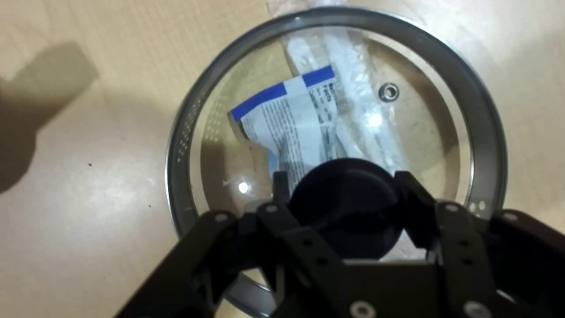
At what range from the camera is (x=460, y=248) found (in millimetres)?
94

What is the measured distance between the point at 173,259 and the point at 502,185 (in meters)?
0.19

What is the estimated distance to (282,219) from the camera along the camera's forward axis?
4.60 inches

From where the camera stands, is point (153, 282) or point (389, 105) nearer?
point (153, 282)

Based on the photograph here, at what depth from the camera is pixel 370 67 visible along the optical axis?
219 mm

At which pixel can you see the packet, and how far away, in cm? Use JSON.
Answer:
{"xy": [304, 119], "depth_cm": 21.3}

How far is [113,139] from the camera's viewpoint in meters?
0.24

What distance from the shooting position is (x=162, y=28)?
0.731 feet

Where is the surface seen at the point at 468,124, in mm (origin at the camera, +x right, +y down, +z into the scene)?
(122, -24, 215)

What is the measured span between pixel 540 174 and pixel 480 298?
8.49 inches

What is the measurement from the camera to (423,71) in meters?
0.22

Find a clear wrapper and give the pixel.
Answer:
(357, 84)

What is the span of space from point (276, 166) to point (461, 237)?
0.465ft

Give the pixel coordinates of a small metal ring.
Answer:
[389, 91]

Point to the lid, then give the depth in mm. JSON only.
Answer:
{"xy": [249, 165], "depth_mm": 245}

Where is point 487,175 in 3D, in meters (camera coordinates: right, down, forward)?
(0.129, 0.010, 0.205)

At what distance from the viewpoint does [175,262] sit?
0.306ft

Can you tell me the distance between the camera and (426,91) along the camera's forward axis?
8.88 inches

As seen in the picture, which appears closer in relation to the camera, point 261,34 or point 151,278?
point 151,278

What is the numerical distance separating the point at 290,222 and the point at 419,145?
15.6cm

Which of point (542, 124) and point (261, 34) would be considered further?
point (542, 124)

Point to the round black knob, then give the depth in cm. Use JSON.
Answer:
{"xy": [348, 209], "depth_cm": 14.6}
